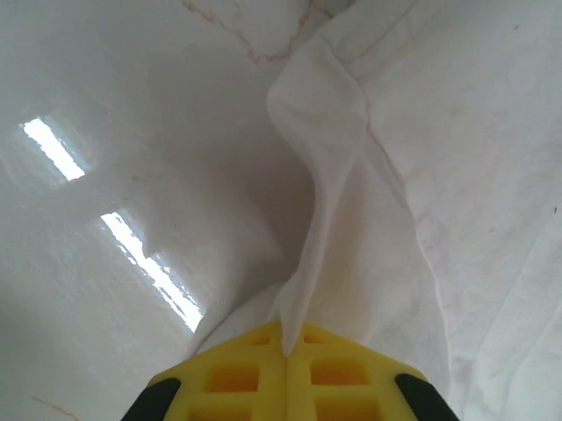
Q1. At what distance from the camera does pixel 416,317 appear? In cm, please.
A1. 15.0 centimetres, roughly.

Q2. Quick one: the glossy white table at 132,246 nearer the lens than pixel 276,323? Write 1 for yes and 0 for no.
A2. 0

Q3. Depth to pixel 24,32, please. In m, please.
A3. Maybe 0.094 metres.

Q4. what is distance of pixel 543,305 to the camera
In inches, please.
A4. I'd say 6.6 inches.

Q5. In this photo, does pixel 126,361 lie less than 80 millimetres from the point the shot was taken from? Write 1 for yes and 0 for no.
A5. 0

